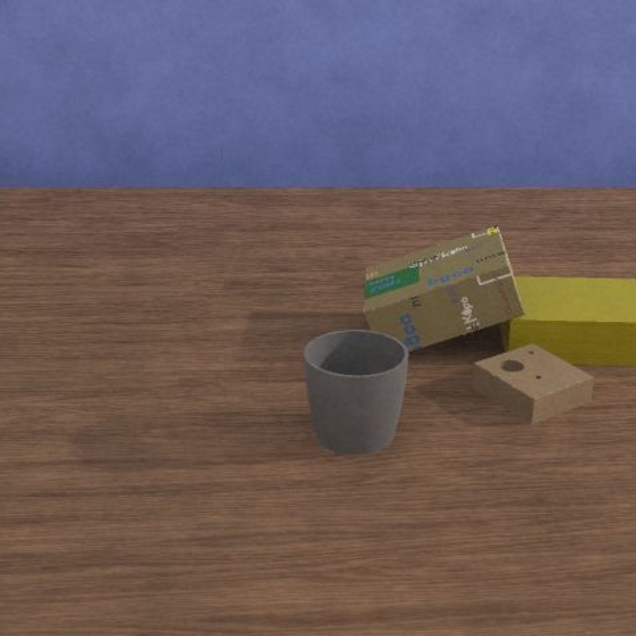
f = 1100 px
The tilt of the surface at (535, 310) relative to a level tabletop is 0 degrees.
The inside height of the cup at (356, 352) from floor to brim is 5.7 cm.
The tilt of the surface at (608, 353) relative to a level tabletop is 90 degrees.
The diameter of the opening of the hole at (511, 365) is 1.8 cm.
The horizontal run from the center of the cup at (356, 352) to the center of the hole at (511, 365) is 12.5 cm.
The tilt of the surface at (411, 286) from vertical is 69 degrees.
